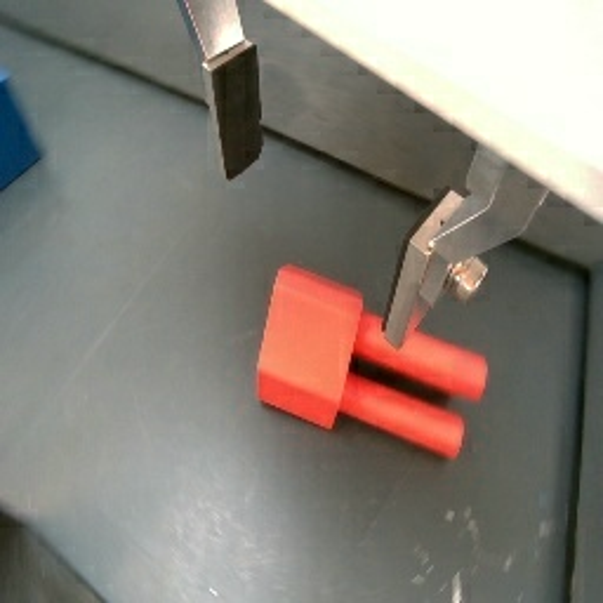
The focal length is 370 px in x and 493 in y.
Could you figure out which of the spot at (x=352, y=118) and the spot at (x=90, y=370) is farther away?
The spot at (x=352, y=118).
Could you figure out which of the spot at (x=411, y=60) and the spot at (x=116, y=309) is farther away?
The spot at (x=116, y=309).
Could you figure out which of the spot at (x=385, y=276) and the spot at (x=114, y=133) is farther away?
The spot at (x=114, y=133).
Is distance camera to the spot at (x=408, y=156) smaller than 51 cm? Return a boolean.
True
